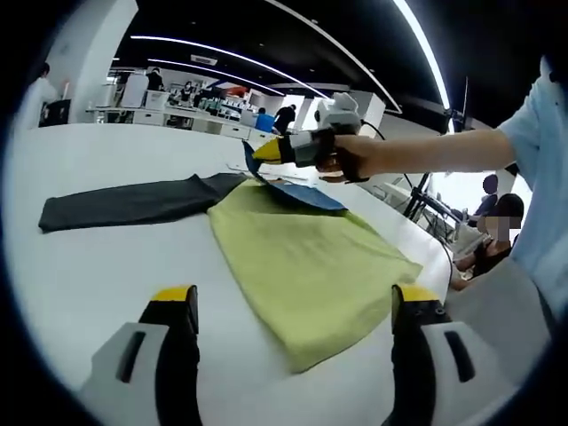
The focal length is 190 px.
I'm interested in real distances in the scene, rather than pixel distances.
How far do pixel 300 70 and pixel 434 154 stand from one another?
5255 mm

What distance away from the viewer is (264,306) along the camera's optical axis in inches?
6.29

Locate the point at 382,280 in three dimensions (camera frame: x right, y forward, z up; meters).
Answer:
(0.144, 0.258, -0.116)

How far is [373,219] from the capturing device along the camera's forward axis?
1.758 ft

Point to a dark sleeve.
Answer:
(125,202)

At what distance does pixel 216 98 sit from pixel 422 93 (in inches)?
208.92

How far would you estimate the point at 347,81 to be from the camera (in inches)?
146.72

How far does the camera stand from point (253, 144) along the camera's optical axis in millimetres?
1020

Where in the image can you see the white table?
(98,266)

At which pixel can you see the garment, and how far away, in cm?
(302, 266), 23.3 cm

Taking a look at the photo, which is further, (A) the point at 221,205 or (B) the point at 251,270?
(A) the point at 221,205

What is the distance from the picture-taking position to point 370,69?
8.607 feet

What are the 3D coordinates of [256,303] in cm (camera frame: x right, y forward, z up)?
(-3.5, 16.0, -9.1)

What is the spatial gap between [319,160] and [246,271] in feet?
0.66

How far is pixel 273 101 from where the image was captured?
616.0 cm

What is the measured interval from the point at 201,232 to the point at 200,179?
0.528ft

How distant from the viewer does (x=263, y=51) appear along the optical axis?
3246 millimetres

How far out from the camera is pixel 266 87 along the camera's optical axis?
5741 mm

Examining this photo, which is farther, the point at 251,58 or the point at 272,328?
the point at 251,58

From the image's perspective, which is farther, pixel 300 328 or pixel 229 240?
pixel 229 240
